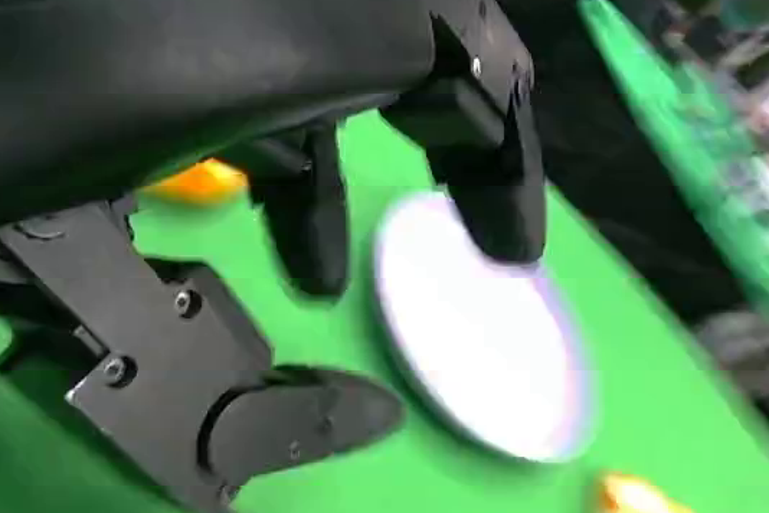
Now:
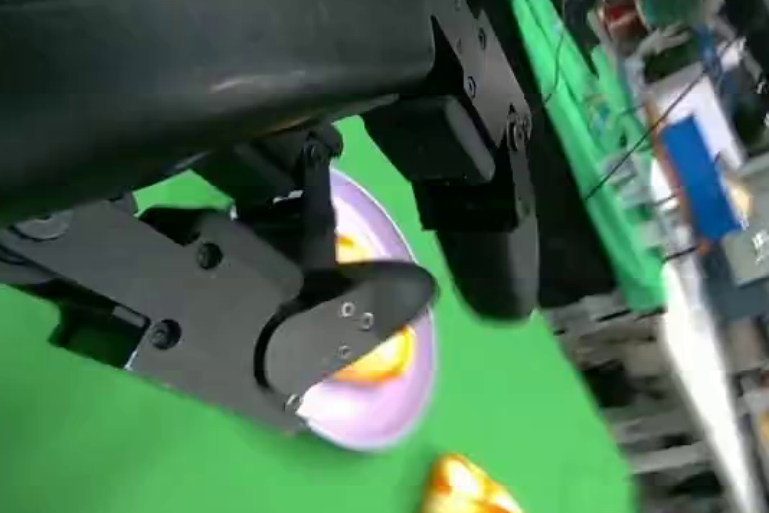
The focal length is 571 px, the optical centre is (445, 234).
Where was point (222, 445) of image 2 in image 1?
[397, 466]
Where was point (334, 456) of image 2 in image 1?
[504, 472]
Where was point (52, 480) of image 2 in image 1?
[254, 502]
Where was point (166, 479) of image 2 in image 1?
[352, 499]
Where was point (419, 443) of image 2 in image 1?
[585, 457]
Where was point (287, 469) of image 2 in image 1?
[461, 487]
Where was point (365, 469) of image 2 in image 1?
[536, 485]
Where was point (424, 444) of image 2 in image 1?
[590, 458]
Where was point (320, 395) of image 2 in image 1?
[480, 411]
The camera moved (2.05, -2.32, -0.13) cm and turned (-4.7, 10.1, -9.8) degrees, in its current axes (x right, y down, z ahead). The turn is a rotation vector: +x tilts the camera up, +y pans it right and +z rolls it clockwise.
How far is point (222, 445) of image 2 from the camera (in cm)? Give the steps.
Match in image 1: (397, 466)
Lens distortion: small
Corrected for the turn = (397, 466) rotated by (4.7, -10.1, 9.8) degrees = (261, 400)
Shift in y = 400 - 445 = -45 px
Pixels from centre = 400 - 234 = 166 px
Depth = (focal length * move down - pixels from centre * move ahead) / shift = (571 * (-2.32) - 166 * (-0.13)) / (-45) = (-1324.72 - (-21.58)) / (-45) = -1303.14 / (-45) = 29.0 cm
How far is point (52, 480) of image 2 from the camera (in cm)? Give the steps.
Match in image 1: (254, 502)
Lens distortion: small
Corrected for the turn = (254, 502) rotated by (4.7, -10.1, 9.8) degrees = (100, 420)
Shift in y = 420 - 480 = -60 px
Pixels from centre = 420 - 234 = 186 px
Depth = (focal length * move down - pixels from centre * move ahead) / shift = (571 * (-2.32) - 186 * (-0.13)) / (-60) = (-1324.72 - (-24.18)) / (-60) = -1300.54 / (-60) = 21.7 cm
